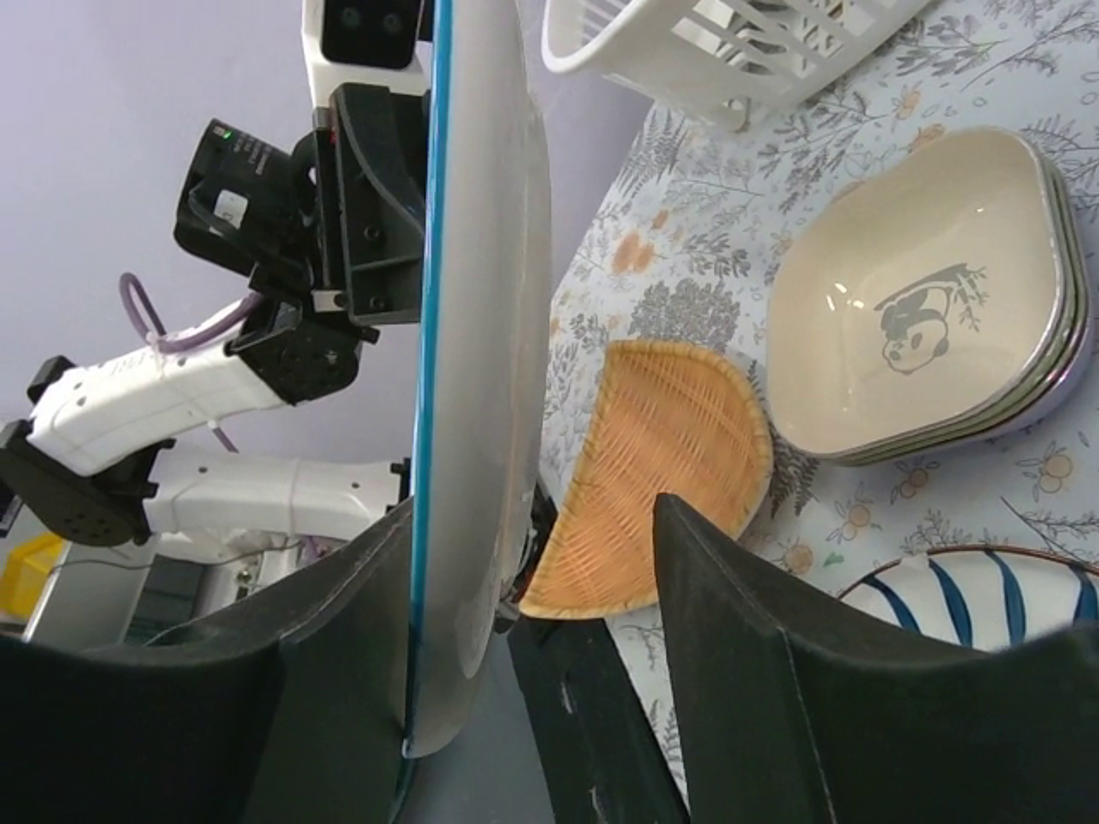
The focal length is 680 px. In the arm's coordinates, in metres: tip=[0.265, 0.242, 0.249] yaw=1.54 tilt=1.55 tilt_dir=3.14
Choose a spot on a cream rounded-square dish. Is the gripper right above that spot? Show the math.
Cream rounded-square dish: at (917, 301)
Going straight down, the gripper lands at: (1090, 680)
Gap right in the image: about 0.014 m (measured in the arm's xy plane; from this camera angle, the point appears left of the landing spot)
Gap up in the image: about 0.177 m
Image right, in the arm's axes = (cos(yaw), sin(yaw)) = (cos(1.54), sin(1.54)) = (0.031, 1.000)
Image up, in the arm's axes = (-sin(yaw), cos(yaw)) = (-1.000, 0.031)
Move = gap right * image right + gap up * image up = 0.014 * (0.031, 1.000) + 0.177 * (-1.000, 0.031) = (-0.177, 0.019) m
Goal = tip + move = (0.265, 0.242) + (-0.177, 0.019) = (0.088, 0.261) m
Distance to move = sqrt((-0.177)^2 + 0.019^2) = 0.178 m
Lined up (within 0.02 m)? 0.178 >= 0.02, so no
